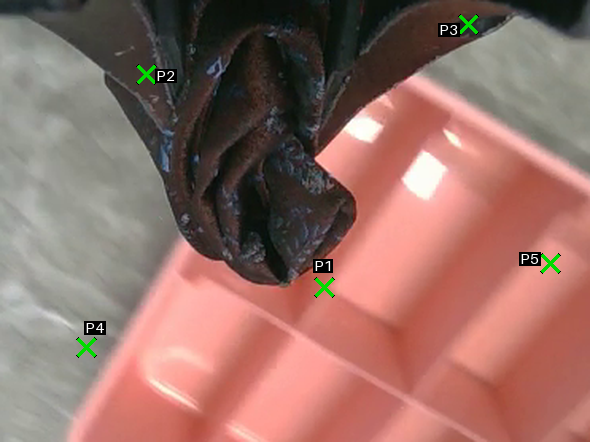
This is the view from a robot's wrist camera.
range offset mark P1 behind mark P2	195 mm
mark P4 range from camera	363 mm
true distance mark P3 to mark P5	280 mm
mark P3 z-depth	77 mm
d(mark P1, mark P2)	205 mm
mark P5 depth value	332 mm
